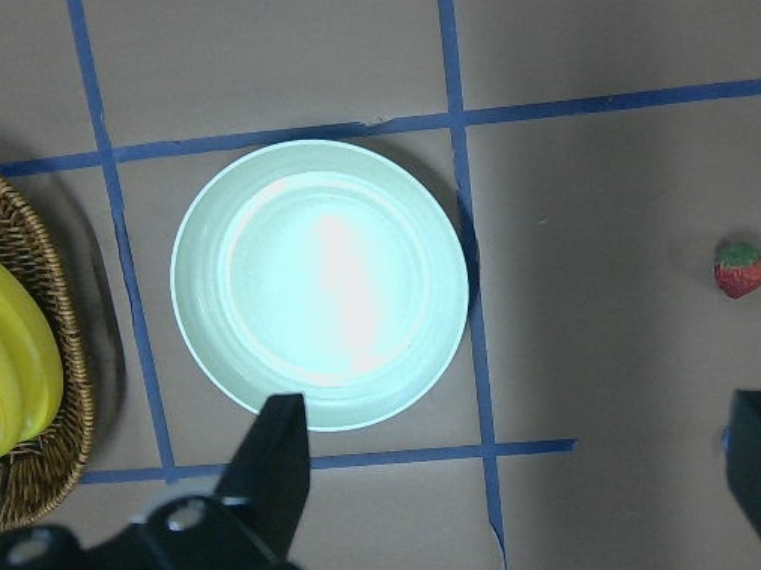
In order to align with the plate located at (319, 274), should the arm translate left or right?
left

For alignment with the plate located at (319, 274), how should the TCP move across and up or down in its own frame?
11.7 cm to the left; 4.8 cm down

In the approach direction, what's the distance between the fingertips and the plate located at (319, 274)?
30.9 cm

